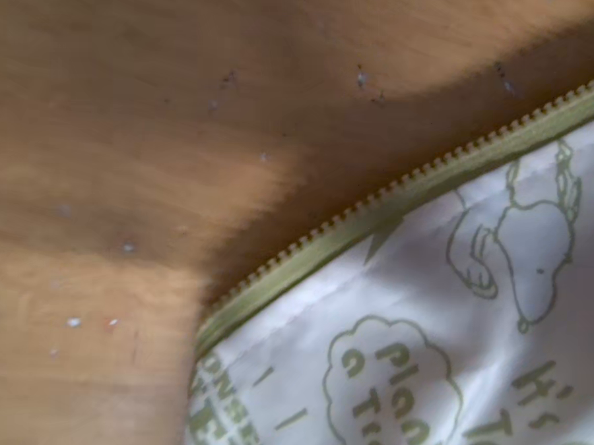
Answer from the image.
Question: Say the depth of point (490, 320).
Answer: About 11.4 centimeters from the camera.

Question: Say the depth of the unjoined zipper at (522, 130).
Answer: About 12.1 centimeters from the camera.

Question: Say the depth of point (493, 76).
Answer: About 12.7 centimeters from the camera.

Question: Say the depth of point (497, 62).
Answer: About 12.6 centimeters from the camera.

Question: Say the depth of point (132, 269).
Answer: About 13.7 centimeters from the camera.

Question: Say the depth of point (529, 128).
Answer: About 12.0 centimeters from the camera.

